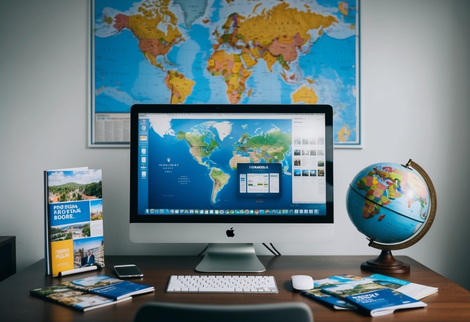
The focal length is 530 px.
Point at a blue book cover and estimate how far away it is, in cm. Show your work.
Position in the image: (372, 296)
Edge pixels: (323, 288), (426, 305)
Apparent span = sqrt((426 - 323)**2 + (305 - 288)**2) = 104 px
Actual span ~ 23.2 cm
Distance = focal length * actual span / apparent span = 530 * 23.2 / 104 = 118.2 cm
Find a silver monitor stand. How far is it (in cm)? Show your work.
Position in the image: (231, 258)
Edge pixels: (202, 258), (259, 259)
Apparent span = sqrt((259 - 202)**2 + (259 - 258)**2) = 57 px
Actual span ~ 15.6 cm
Distance = focal length * actual span / apparent span = 530 * 15.6 / 57 = 145.1 cm
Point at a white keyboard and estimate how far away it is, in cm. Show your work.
Position in the image: (222, 284)
Edge pixels: (168, 283), (276, 285)
Apparent span = sqrt((276 - 168)**2 + (285 - 283)**2) = 108 px
Actual span ~ 25.9 cm
Distance = focal length * actual span / apparent span = 530 * 25.9 / 108 = 127.1 cm
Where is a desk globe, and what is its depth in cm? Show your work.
Position in the image: (391, 209)
Edge pixels: (384, 273), (396, 163)
Apparent span = sqrt((396 - 384)**2 + (273 - 163)**2) = 111 px
Actual span ~ 28.8 cm
Distance = focal length * actual span / apparent span = 530 * 28.8 / 111 = 137.5 cm
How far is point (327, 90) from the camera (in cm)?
165.8
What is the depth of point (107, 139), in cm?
166.1
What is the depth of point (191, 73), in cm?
165.7
